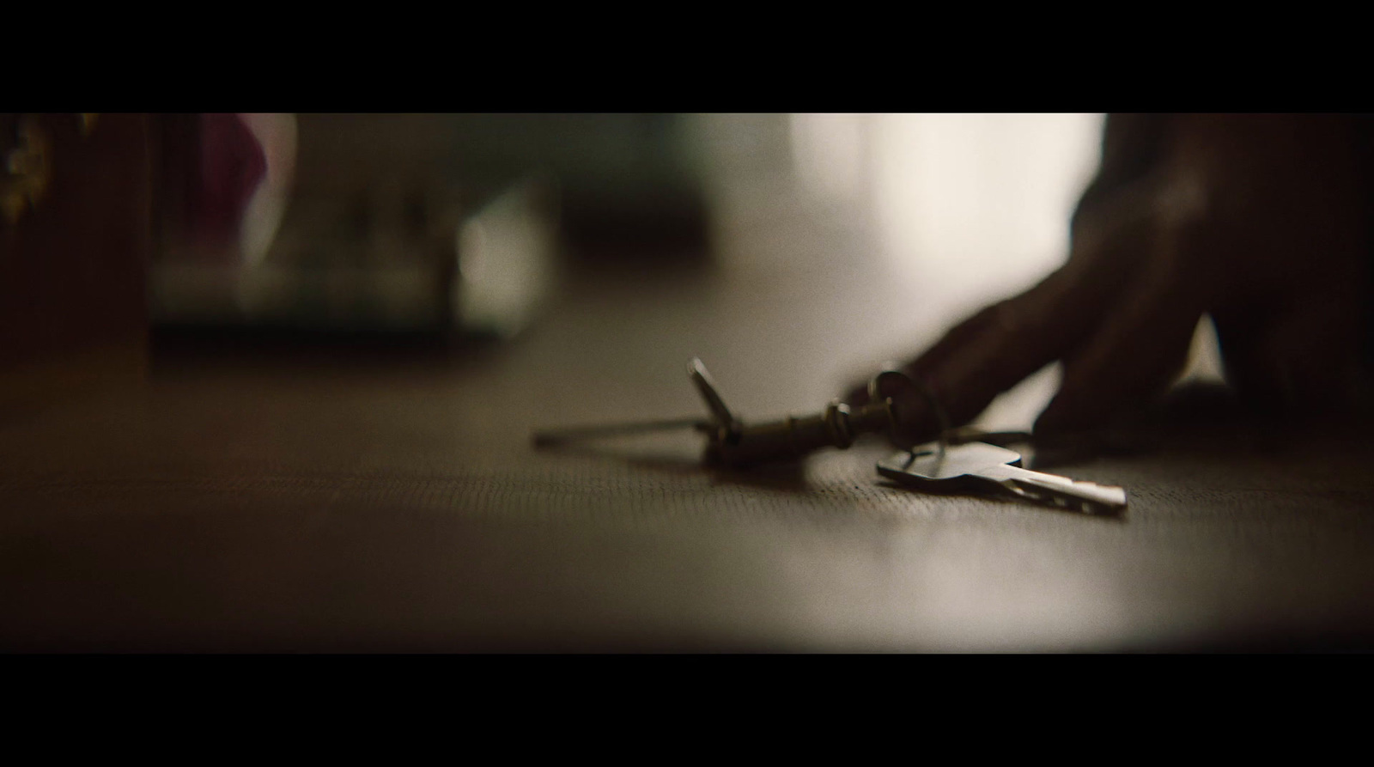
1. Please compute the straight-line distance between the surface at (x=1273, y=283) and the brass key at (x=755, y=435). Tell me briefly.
159 mm or so.
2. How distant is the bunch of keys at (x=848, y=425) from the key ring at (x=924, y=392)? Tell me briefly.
Roughly 22 mm.
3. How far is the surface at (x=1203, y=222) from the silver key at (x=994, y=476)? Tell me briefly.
Around 116 mm.
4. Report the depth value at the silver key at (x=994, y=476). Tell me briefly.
I'd say 226 mm.
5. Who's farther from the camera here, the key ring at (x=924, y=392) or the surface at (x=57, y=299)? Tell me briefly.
That's the surface at (x=57, y=299).
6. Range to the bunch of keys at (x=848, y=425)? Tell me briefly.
Roughly 233 mm from the viewpoint.
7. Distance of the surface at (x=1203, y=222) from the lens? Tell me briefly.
Estimated at 293 mm.
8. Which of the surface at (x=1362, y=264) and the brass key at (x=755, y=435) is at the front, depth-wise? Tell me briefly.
Should be the brass key at (x=755, y=435).
